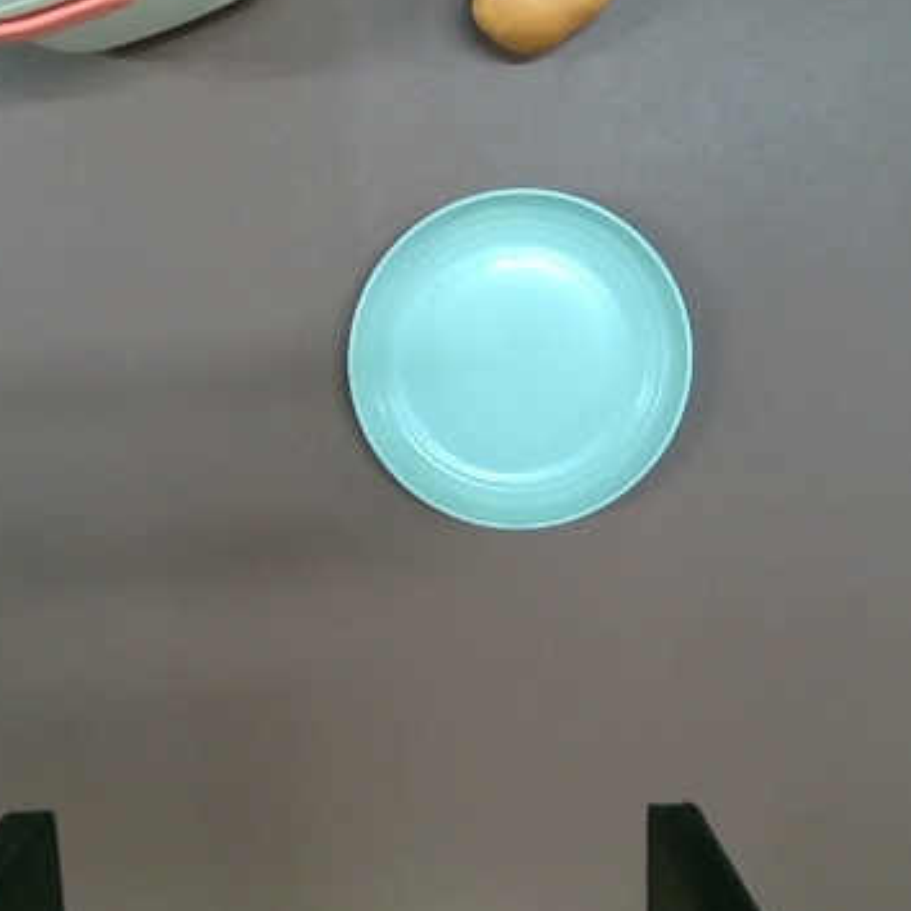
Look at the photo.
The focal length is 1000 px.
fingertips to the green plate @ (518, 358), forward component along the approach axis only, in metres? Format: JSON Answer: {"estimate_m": 0.442}
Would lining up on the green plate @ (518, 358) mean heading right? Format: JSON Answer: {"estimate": true}
